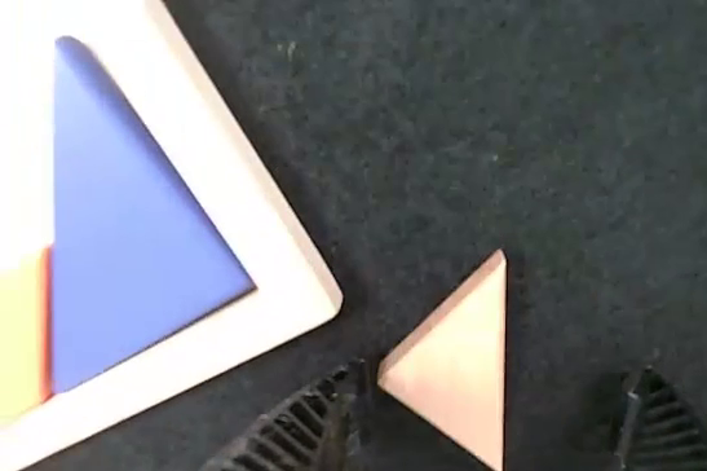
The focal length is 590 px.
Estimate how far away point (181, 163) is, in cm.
10.7
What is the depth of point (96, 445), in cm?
13.5
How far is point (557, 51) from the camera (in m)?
0.104
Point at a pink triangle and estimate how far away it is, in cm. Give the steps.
Location: (459, 370)
Endpoints: (383, 360), (506, 362)
Size in the image = √((506 - 383)² + (362 - 360)²) = 123 px
Actual size ≈ 2.6 cm
Depth = focal length × actual size / size in the image = 590 × 2.6 / 123 = 12.5 cm
